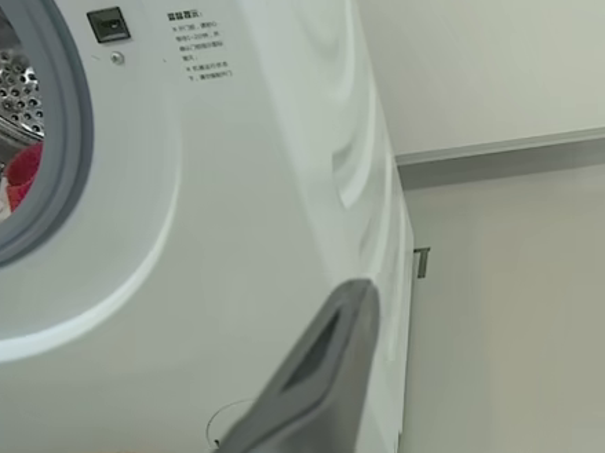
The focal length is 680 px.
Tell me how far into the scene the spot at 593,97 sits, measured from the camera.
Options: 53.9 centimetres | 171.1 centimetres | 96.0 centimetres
96.0 centimetres
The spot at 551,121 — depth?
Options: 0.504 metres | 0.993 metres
0.993 metres
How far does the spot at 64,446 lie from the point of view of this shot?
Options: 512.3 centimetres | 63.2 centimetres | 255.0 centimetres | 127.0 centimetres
63.2 centimetres
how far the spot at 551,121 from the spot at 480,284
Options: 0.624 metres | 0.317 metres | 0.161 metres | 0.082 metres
0.317 metres
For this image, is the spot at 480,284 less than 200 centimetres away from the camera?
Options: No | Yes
Yes
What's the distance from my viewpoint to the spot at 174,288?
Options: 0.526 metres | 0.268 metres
0.526 metres
